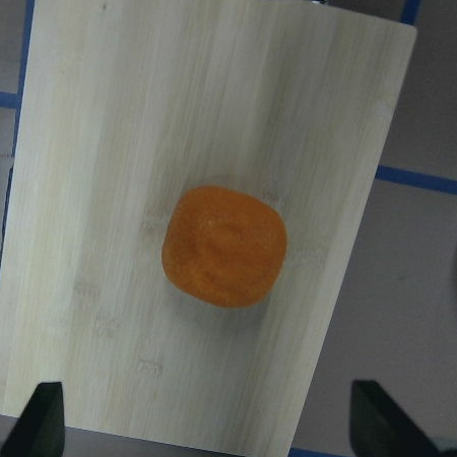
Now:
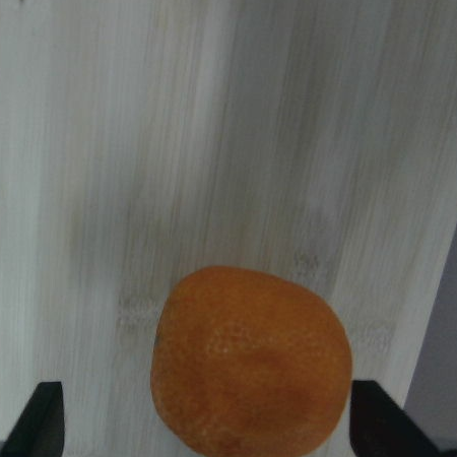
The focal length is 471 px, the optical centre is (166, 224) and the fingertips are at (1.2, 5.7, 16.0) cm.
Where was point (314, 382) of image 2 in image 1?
[260, 245]
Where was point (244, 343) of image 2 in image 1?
[222, 218]
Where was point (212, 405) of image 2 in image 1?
[199, 252]
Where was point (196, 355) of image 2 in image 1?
[192, 223]
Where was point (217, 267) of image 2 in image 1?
[211, 185]
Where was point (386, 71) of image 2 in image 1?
[329, 73]
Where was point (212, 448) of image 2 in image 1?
[197, 283]
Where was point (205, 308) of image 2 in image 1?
[200, 199]
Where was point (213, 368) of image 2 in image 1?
[202, 230]
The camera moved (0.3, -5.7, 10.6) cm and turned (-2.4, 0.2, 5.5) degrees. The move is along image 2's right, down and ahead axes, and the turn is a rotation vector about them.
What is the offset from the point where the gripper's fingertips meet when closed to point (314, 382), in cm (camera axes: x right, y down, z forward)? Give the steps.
In image 1: (260, 245)
Lens distortion: small
Corrected for the turn = (260, 245) rotated by (2.4, -0.2, -5.5) degrees = (259, 216)
Disparity in y = 216 − 382 = -166 px
Pixels from centre = 216 − 224 = -8 px
Depth = (focal length × move down − pixels from centre × move ahead) ÷ disparity = (471 × (-5.7) − (-8) × 10.6) ÷ (-166) = (-2684.7 − (-84.8)) ÷ (-166) = -2599.9 ÷ (-166) = 15.7 cm
Right of the camera = (x − centre x) × depth ÷ focal length = (314 − 166) × 15.7 ÷ 471 = 4.9 cm
Down from the camera = (y − centre y) × depth ÷ focal length = (382 − 224) × 15.7 ÷ 471 = 5.3 cm
Offset = (right, down, depth) − fingertips = (4.9, 5.3, 15.7) − (1.2, 5.7, 16.0) = (3.7, -0.4, -0.3) cm
If I closed now, would that point be between the fingertips? maybe
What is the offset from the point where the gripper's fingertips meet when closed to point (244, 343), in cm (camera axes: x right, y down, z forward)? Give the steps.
In image 1: (222, 218)
Lens distortion: small
Corrected for the turn = (222, 218) rotated by (2.4, -0.2, -5.5) degrees = (219, 193)
Disparity in y = 193 − 343 = -150 px
Pixels from centre = 193 − 224 = -31 px
Depth = (focal length × move down − pixels from centre × move ahead) ÷ disparity = (471 × (-5.7) − (-31) × 10.6) ÷ (-150) = (-2684.7 − (-328.6)) ÷ (-150) = -2356.1 ÷ (-150) = 15.7 cm
Right of the camera = (x − centre x) × depth ÷ focal length = (244 − 166) × 15.7 ÷ 471 = 2.6 cm
Down from the camera = (y − centre y) × depth ÷ focal length = (343 − 224) × 15.7 ÷ 471 = 4.0 cm
Offset = (right, down, depth) − fingertips = (2.6, 4.0, 15.7) − (1.2, 5.7, 16.0) = (1.4, -1.7, -0.3) cm
If I closed now, would that point be between the fingertips? maybe
